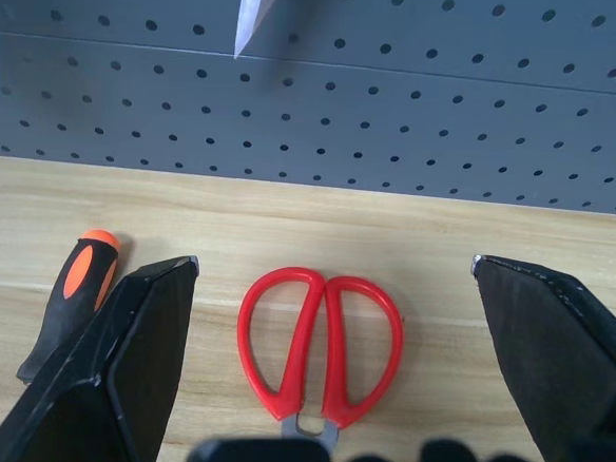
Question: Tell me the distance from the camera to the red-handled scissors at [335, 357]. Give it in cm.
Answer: Approx. 20.7 centimeters

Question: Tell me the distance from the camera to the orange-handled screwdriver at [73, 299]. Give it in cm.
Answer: Approx. 20.4 centimeters

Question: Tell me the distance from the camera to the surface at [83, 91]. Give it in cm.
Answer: Approx. 24.4 centimeters

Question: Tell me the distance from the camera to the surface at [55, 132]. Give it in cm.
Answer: Approx. 27.2 centimeters

